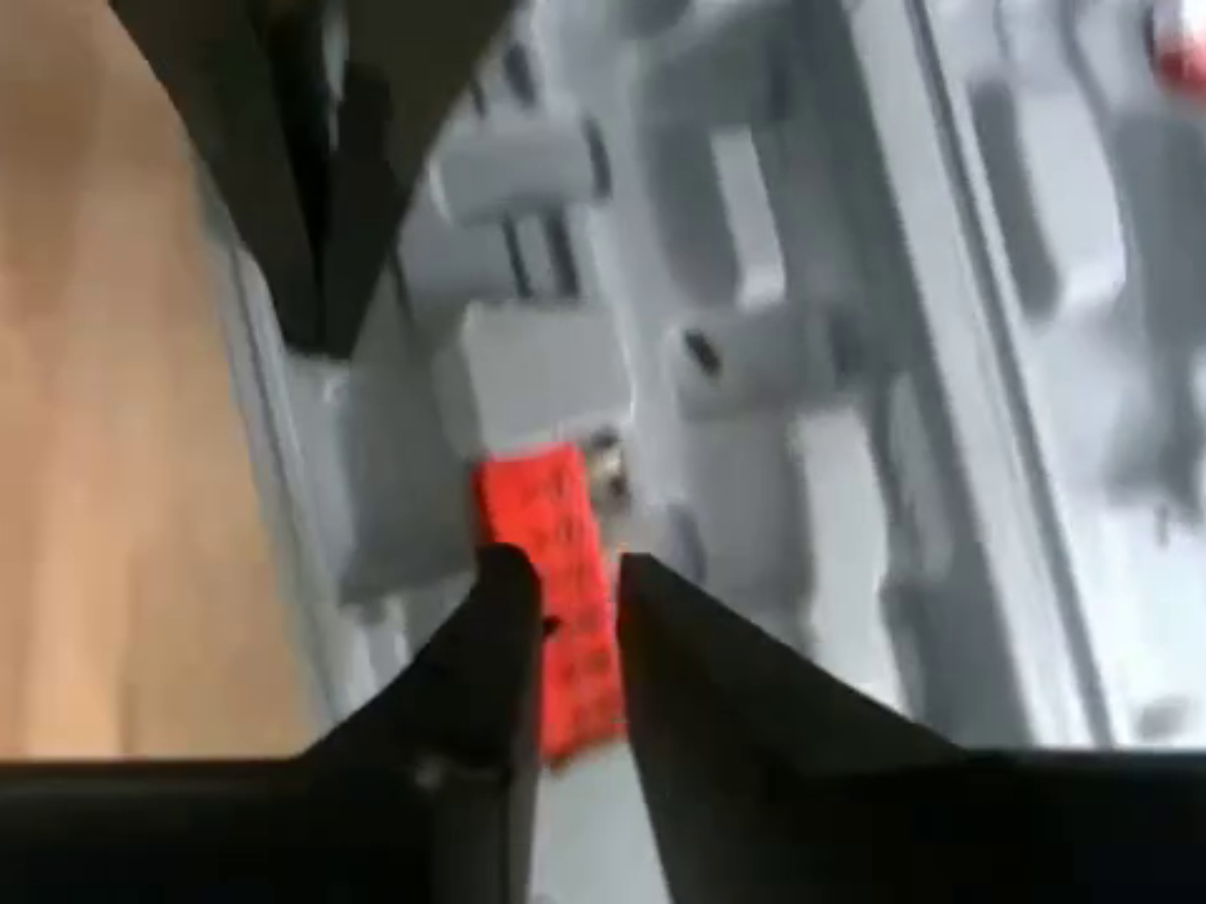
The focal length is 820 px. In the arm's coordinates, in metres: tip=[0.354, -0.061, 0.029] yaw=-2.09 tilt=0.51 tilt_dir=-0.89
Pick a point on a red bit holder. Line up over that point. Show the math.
Red bit holder: at (528, 488)
Where the gripper would land: (518, 579)
Error right in the picture ≈ -0.001 m
Error up in the picture ≈ 0.016 m
Picture right, in the arm's axes = (cos(yaw), sin(yaw)) = (cos(-2.09), sin(-2.09)) = (-0.496, -0.868)
Picture up, in the arm's axes = (-sin(yaw), cos(yaw)) = (0.868, -0.496)
Move = error right × picture right + error up × picture up = -0.001 × (-0.496, -0.868) + 0.016 × (0.868, -0.496) = (0.014, -0.007) m
Target = tip + move = (0.354, -0.061) + (0.014, -0.007) = (0.368, -0.068) m
Length of the move = √(0.014² + (-0.007)²) = 0.016 m
Lined up already (within 0.02 m)? 0.016 < 0.02, so yes
